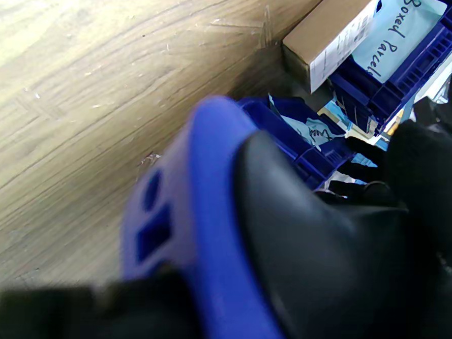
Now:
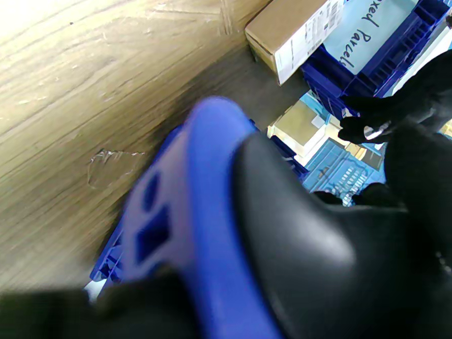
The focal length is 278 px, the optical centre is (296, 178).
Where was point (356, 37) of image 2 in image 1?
[382, 47]
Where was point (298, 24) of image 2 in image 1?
[332, 35]
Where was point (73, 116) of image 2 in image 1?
[133, 120]
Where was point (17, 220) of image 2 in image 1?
[74, 217]
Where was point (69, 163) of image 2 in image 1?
[124, 164]
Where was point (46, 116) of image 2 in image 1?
[112, 120]
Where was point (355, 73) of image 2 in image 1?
[382, 82]
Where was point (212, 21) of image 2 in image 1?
[255, 34]
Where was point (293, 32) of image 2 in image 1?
[327, 44]
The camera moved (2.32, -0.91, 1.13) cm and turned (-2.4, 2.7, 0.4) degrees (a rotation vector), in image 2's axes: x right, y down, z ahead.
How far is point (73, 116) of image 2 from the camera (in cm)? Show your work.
Match in image 1: (133, 120)
Lens distortion: small
Without the rotation = (133, 120) rotated by (2.4, -2.7, -0.4) degrees = (113, 107)
Shift in x = 113 − 73 = 40 px
Pixels from centre = 113 − 296 = -183 px
Depth = (focal length × move right − pixels from centre × move ahead) / shift = (278 × 2.32 − (-183) × 1.13) / 40 = (644.96 − (-206.79)) / 40 = 851.75 / 40 = 21.3 cm
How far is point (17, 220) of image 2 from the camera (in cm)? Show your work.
Match in image 1: (74, 217)
Lens distortion: too large to triangulate
Depth by eye ≈ 23.5 cm
